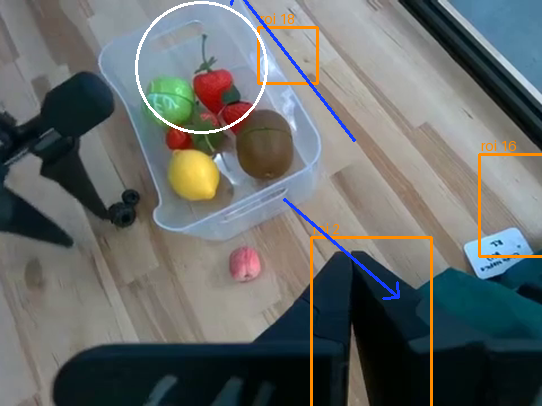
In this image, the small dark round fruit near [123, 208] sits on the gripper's left.
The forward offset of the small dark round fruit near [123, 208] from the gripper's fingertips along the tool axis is 24.3 centimeters.
